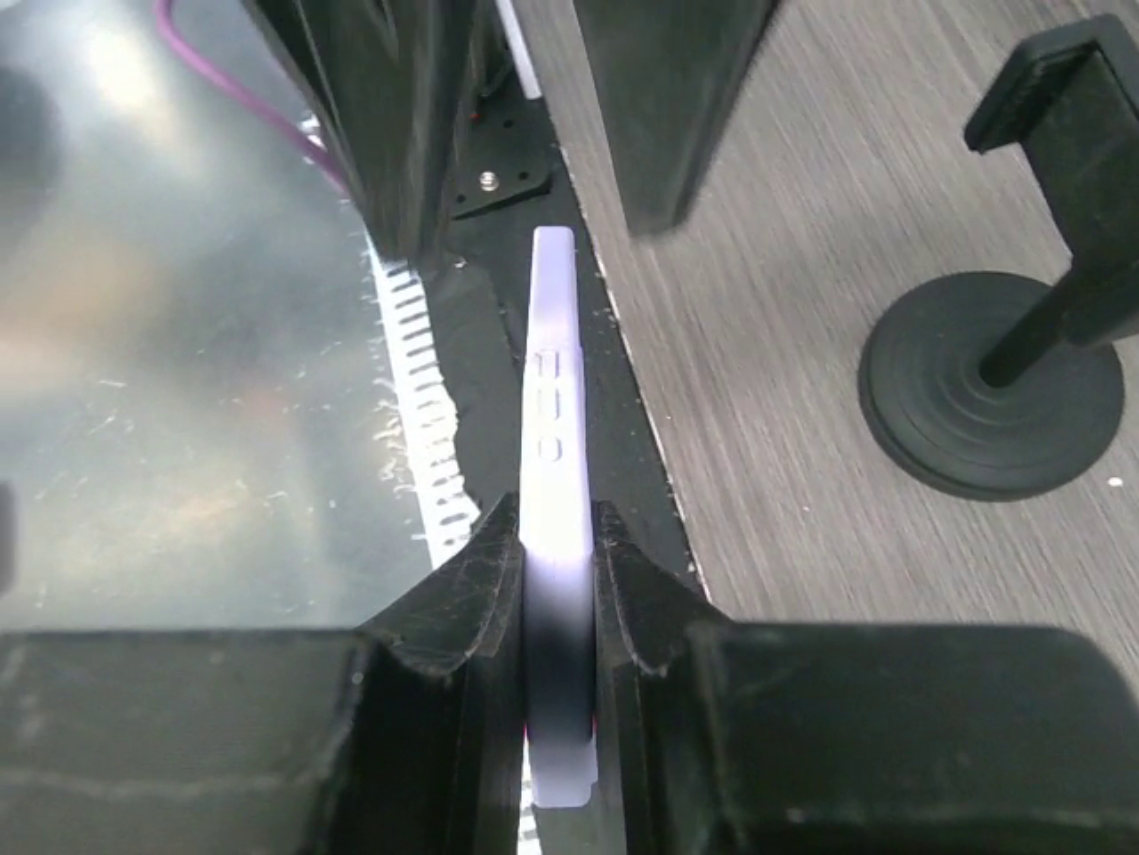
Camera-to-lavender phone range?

About 14.2 centimetres

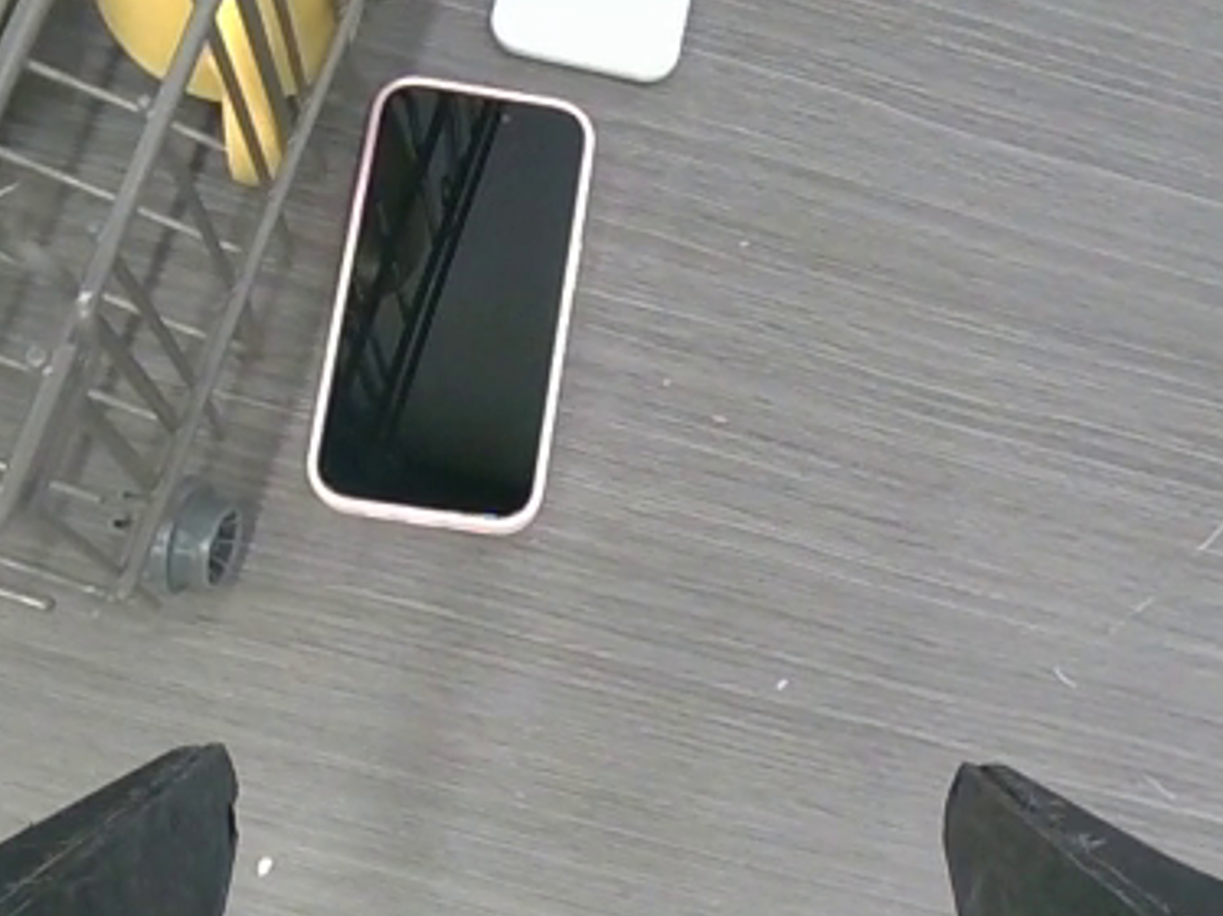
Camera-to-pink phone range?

About 41.9 centimetres

